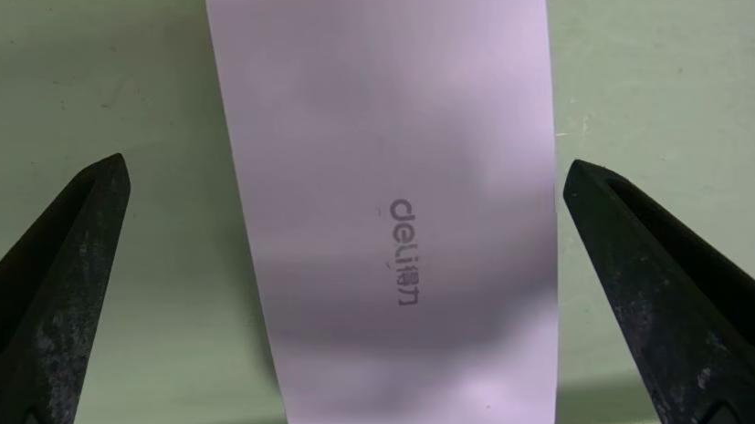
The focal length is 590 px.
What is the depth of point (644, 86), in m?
0.136
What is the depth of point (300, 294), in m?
0.119
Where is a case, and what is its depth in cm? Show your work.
Position in the image: (383, 173)
Opposite edges: (243, 210), (555, 157)
Size in pixels = √((555 - 243)² + (210 - 157)²) = 316 px
True size ≈ 6.0 cm
Distance from the camera = focal length × true size / size in pixels = 590 × 6.0 / 316 = 11.2 cm
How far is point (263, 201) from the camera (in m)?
0.114
